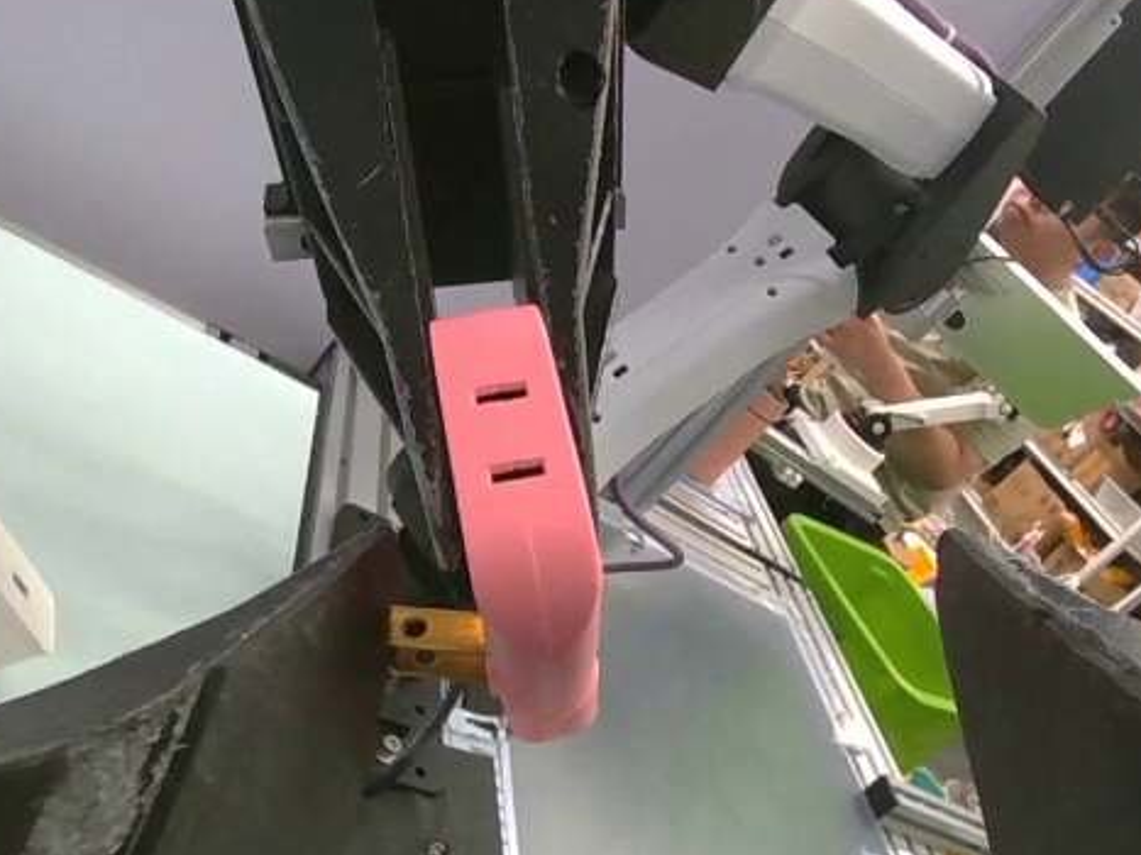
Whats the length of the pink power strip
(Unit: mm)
My estimate is 68 mm.
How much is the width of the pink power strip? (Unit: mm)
I'd estimate 16 mm.
